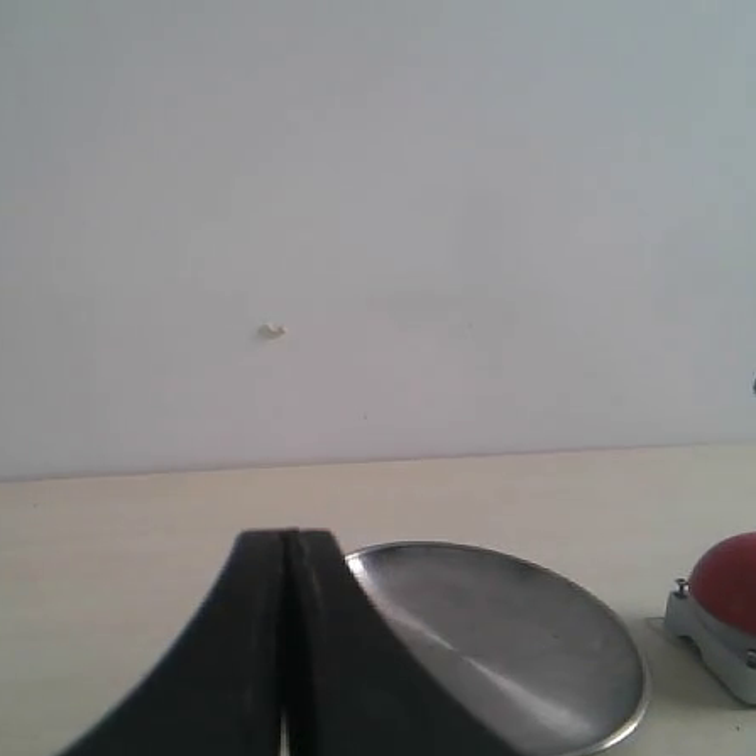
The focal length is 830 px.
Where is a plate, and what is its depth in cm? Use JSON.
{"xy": [506, 643], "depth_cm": 49.4}
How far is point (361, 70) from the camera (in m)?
0.614
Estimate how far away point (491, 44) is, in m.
0.625
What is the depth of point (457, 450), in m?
0.768
